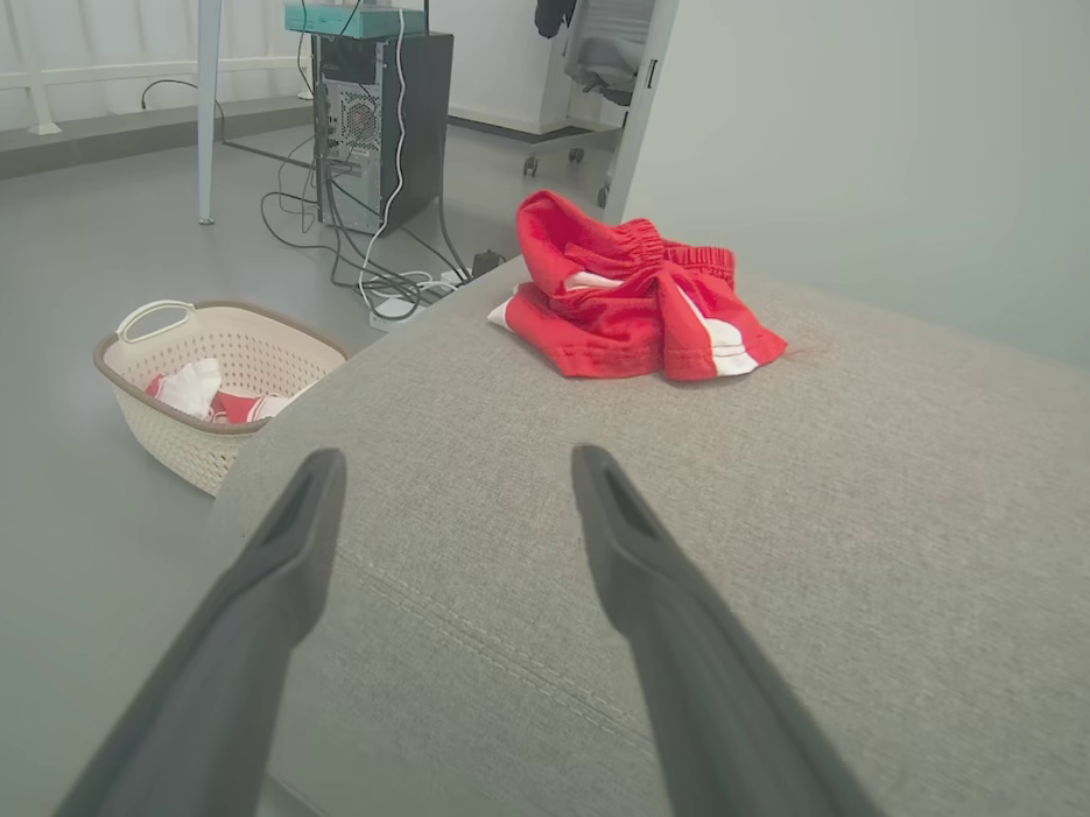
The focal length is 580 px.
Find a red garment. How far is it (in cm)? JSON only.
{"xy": [626, 308], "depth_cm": 35.1}
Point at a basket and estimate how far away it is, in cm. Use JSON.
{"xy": [274, 354], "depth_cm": 89.9}
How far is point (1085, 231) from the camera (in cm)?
59.8
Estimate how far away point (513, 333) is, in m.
0.398
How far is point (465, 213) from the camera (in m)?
1.992
